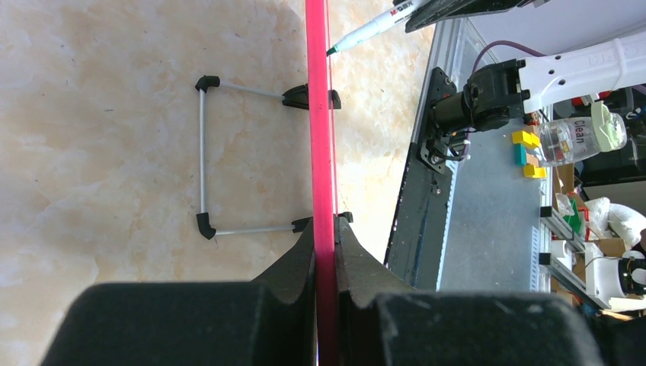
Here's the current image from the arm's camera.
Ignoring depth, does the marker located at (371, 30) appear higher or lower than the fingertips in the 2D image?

higher

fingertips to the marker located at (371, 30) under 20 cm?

yes

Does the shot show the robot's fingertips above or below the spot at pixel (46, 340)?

above

